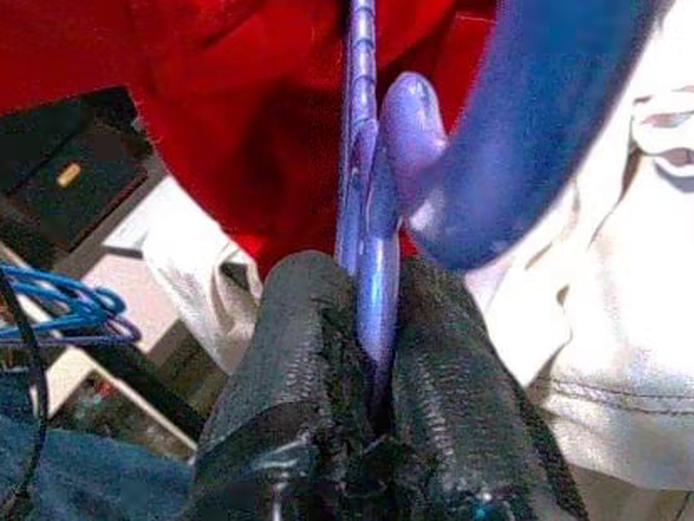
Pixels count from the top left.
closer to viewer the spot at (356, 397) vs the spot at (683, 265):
spot at (356, 397)
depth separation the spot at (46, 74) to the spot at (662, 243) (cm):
11.7
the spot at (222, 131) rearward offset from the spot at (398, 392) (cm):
10.4
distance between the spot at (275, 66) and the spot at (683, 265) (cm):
15.2
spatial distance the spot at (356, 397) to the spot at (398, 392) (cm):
0.6
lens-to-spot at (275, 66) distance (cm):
14.6
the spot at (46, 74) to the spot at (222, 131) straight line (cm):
6.2
